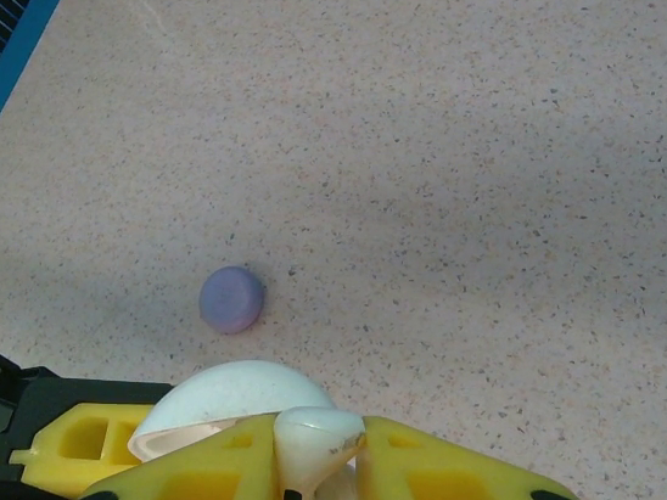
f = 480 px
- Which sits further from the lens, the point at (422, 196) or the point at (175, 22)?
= point at (175, 22)
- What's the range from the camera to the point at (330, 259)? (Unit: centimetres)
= 34.5
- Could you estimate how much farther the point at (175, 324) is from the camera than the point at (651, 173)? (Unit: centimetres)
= 7.6
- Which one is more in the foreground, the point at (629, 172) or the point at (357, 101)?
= point at (629, 172)
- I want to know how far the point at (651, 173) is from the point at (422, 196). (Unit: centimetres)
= 13.7
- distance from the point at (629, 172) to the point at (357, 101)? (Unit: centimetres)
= 19.9
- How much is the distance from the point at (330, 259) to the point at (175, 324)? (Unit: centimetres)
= 13.5
